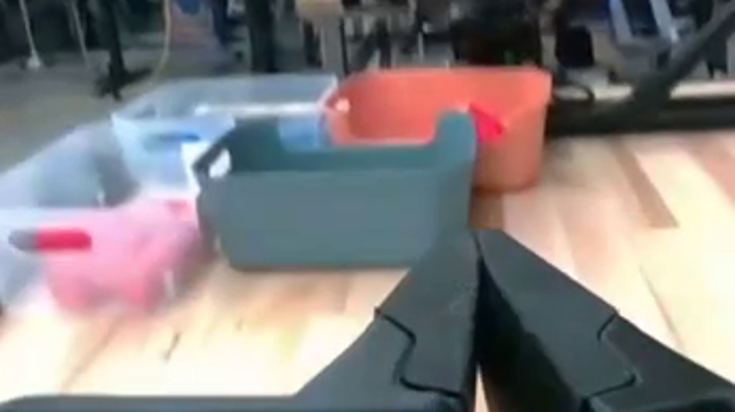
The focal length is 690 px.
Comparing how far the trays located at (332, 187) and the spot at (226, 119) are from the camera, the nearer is the trays located at (332, 187).
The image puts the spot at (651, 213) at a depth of 0.543 m.
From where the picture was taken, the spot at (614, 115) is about 0.709 m away.
